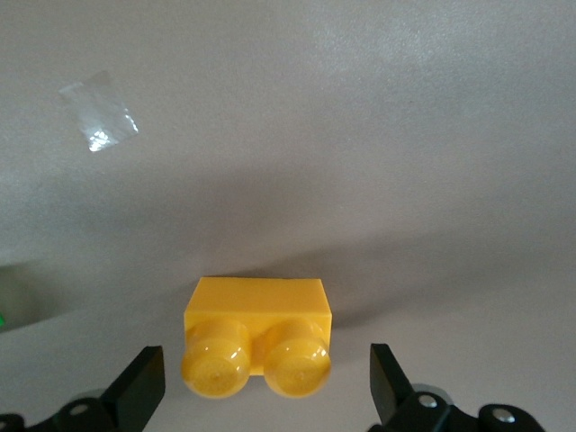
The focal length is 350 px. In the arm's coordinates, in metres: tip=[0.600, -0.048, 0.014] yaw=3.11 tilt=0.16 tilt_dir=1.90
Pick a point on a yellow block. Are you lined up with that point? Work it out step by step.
Yellow block: at (248, 326)
Going straight down, the gripper lands at: (268, 351)
Error right in the image: about -0.008 m
Error up in the image: about 0.021 m
Image right, in the arm's axes = (cos(yaw), sin(yaw)) = (cos(3.11), sin(3.11)) = (-1.000, 0.032)
Image up, in the arm's axes = (-sin(yaw), cos(yaw)) = (-0.032, -1.000)
Move = error right * image right + error up * image up = -0.008 * (-1.000, 0.032) + 0.021 * (-0.032, -1.000) = (0.007, -0.021) m
New position = tip + move = (0.600, -0.048) + (0.007, -0.021) = (0.607, -0.069) m
Distance to move = sqrt(0.007^2 + (-0.021)^2) = 0.022 m
Lined up (within 0.02 m)? 0.022 >= 0.02, so no
